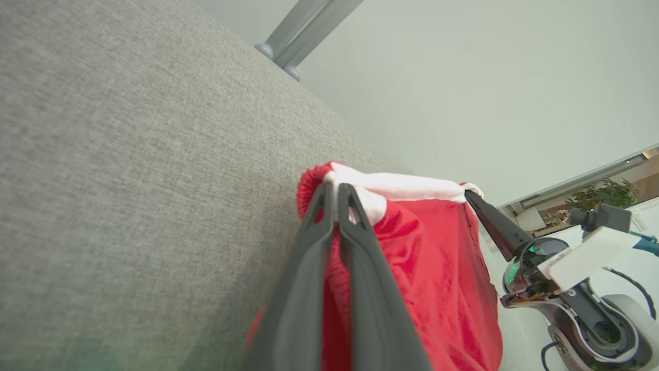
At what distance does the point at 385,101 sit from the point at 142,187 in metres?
0.568

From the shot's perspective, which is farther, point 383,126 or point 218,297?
point 383,126

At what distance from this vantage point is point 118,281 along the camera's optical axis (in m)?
0.075

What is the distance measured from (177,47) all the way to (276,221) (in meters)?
0.109

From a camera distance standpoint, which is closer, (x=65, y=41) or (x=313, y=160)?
(x=65, y=41)

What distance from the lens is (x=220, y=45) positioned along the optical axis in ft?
0.532

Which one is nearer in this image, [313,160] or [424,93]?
[313,160]

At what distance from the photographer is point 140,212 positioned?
0.286ft

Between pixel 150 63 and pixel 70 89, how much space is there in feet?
0.127

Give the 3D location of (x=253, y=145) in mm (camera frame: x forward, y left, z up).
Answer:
(142, 42, 23)

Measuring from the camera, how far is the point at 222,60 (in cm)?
15.7

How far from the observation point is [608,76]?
536 mm

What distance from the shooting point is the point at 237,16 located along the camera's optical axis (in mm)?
430

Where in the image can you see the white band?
(362, 192)

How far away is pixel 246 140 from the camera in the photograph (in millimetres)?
139

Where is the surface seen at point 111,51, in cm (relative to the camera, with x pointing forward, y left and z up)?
(10.4, 9.4, 5.8)

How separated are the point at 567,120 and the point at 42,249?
924 millimetres

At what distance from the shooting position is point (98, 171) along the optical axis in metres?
0.083
